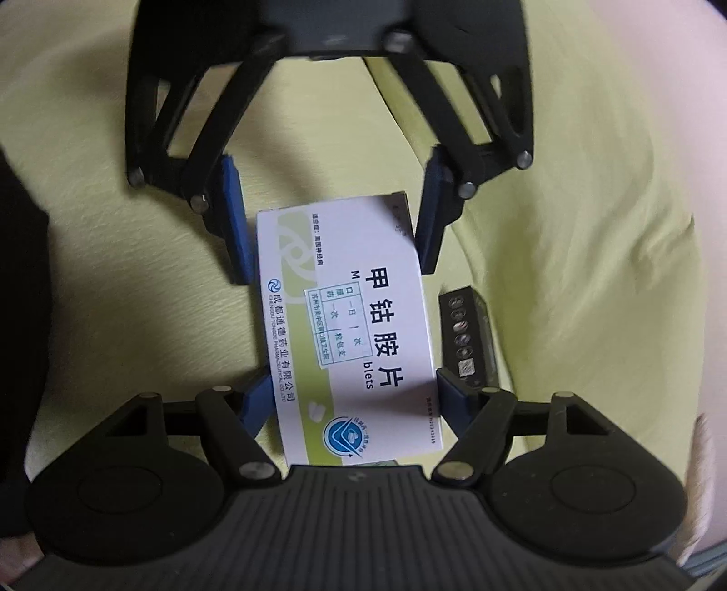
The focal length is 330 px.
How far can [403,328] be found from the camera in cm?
13.3

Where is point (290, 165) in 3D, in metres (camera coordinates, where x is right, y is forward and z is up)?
(-0.042, 0.209, 0.083)

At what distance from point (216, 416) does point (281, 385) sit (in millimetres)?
52

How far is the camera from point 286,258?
0.135 m

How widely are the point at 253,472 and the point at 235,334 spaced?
0.087 meters

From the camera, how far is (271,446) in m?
0.131

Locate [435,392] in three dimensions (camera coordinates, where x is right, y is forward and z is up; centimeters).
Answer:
(3.2, 13.1, -4.0)

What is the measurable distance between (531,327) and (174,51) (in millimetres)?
575

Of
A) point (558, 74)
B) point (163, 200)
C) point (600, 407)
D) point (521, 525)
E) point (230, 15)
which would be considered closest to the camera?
point (521, 525)

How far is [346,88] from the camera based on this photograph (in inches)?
13.10

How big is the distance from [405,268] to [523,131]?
0.071 meters

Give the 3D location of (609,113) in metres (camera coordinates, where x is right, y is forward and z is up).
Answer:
(0.390, 0.356, 0.273)

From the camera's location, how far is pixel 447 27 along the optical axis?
72mm

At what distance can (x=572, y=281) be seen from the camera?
1.498 ft

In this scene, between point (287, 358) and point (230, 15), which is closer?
point (230, 15)

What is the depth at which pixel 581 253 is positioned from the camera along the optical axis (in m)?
0.439

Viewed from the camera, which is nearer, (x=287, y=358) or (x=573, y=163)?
(x=287, y=358)

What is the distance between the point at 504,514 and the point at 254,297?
12.8 cm

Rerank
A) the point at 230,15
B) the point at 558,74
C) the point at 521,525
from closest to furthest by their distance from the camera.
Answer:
the point at 521,525, the point at 230,15, the point at 558,74

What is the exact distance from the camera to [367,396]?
0.432ft

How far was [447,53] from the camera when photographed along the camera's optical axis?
0.253 ft

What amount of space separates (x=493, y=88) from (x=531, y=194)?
422 mm

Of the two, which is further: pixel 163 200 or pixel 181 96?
pixel 163 200
